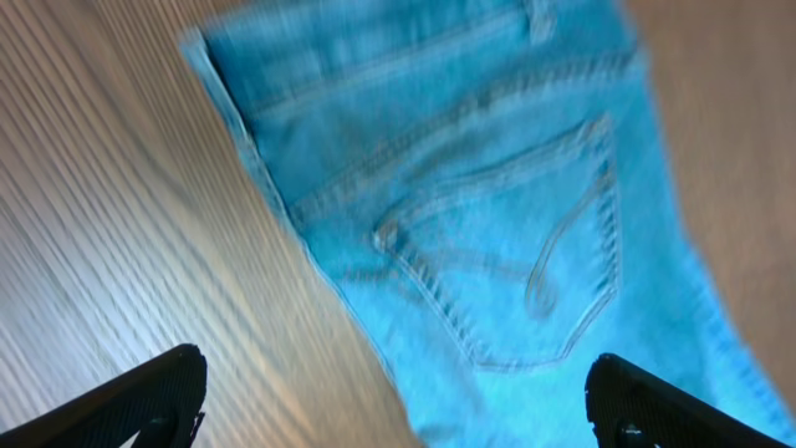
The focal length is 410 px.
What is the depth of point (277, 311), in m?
0.244
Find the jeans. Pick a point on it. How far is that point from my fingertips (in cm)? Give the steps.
Where the fingertips would meet: pixel (395, 368), depth ≈ 9.5 cm
Jeans: pixel (440, 122), depth ≈ 23.8 cm
Forward = object depth − fingertip depth = 23.8 − 9.5 = 14.3 cm
Right of the fingertips ≈ 2.6 cm
Down from the fingertips ≈ -9.4 cm
Straight-line distance = √(forward² + right² + down²) = √(14.3² + 2.6² + (-9.4)²) = 17.3 cm
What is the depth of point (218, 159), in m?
0.222
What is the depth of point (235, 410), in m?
0.251
